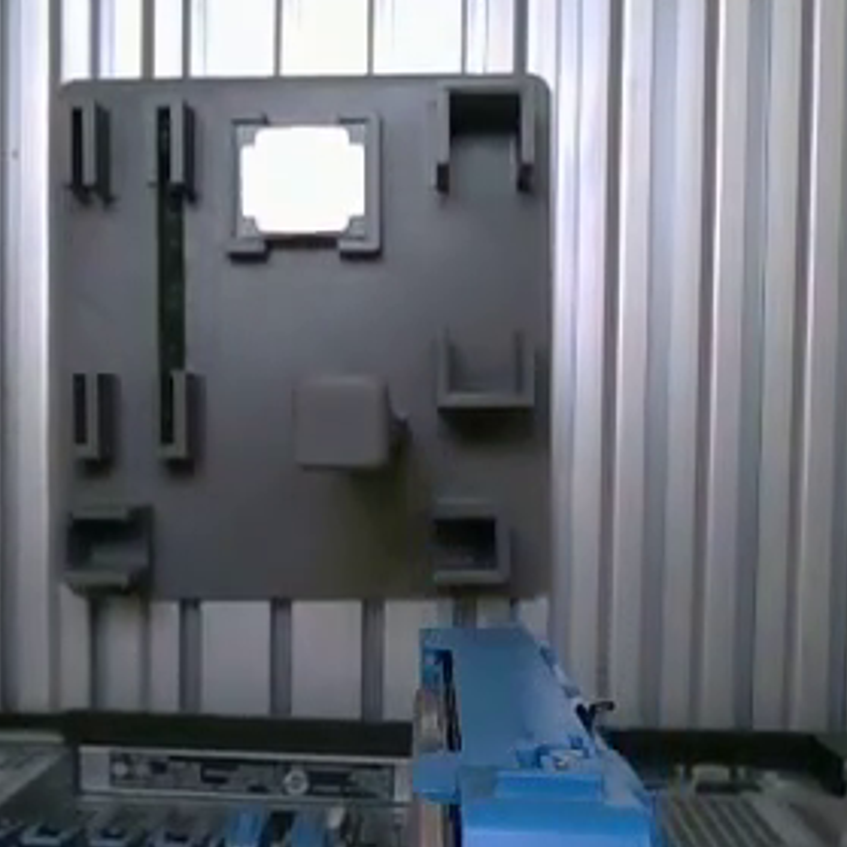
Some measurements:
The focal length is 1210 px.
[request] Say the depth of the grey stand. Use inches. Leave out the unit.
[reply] 19.8
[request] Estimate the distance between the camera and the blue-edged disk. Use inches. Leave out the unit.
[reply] 4.7
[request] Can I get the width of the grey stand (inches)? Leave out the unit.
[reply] 8.1
